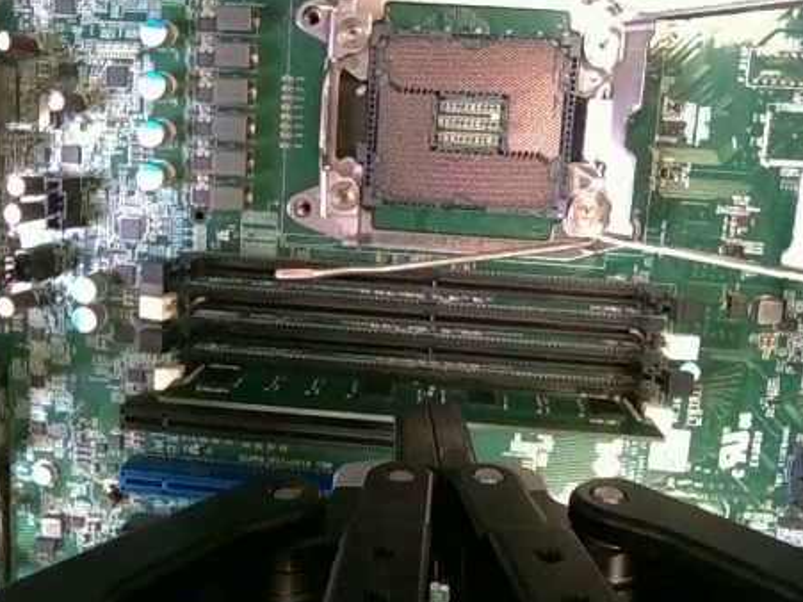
Question: A hand sweeping in sideways from the right side of the frame would come level with which one first, the empty processor socket or the ram?
Answer: the empty processor socket

Question: After a horizontal mirror of the image, is the empty processor socket found to the right or left of the ram?
Answer: left

